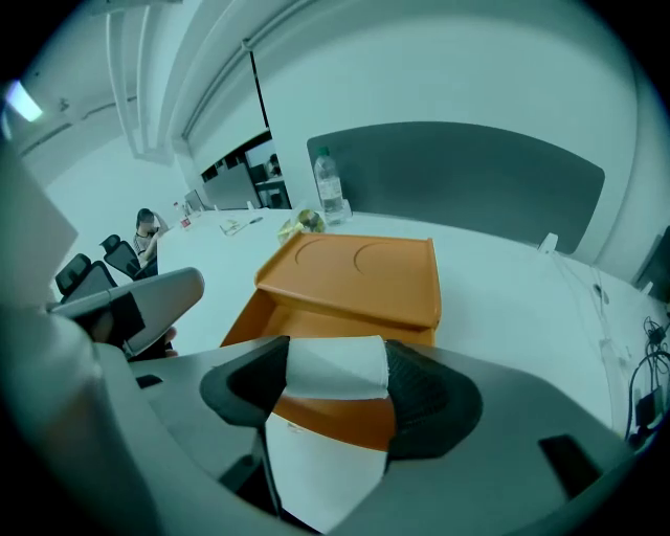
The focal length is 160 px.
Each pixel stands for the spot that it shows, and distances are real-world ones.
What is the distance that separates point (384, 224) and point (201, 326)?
54.0 centimetres

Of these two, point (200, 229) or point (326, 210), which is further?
point (200, 229)

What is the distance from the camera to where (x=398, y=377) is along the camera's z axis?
0.07 metres

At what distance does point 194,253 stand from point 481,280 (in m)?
0.98

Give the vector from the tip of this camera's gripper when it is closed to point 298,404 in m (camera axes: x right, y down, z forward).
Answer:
(-0.038, 0.122, 0.050)

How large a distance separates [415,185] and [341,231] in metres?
0.24

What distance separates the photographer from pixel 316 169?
405 mm

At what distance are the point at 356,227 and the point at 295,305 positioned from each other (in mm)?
311

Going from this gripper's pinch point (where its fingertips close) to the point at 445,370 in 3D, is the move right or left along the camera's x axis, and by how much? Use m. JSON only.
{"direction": "right", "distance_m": 0.051}

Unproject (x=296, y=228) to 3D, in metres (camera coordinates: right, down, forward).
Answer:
(-0.097, -0.088, 0.388)

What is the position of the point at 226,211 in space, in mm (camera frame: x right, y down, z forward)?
(-820, -391, 1036)

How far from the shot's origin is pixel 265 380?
64 millimetres

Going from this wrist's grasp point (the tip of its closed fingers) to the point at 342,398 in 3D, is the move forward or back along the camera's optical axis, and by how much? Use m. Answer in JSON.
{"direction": "back", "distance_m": 0.028}

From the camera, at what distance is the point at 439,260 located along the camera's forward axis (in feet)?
1.01

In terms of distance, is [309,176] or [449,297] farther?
[309,176]

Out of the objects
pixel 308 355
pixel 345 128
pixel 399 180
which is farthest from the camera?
pixel 345 128

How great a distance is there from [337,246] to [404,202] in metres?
0.28

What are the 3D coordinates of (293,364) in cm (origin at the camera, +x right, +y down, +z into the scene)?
(-2.4, 5.9, 8.2)

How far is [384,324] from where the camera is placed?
0.671ft

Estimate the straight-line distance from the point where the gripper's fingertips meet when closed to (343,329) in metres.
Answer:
0.12

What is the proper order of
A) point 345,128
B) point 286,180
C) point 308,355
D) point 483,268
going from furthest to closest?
1. point 286,180
2. point 345,128
3. point 483,268
4. point 308,355

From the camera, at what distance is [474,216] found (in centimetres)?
32.7

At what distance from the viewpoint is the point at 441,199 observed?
13.87 inches

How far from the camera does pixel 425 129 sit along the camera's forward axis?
10.45 inches

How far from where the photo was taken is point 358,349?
8.7 cm

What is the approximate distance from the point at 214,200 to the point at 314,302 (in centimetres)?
148.2

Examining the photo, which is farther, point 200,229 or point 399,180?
point 200,229
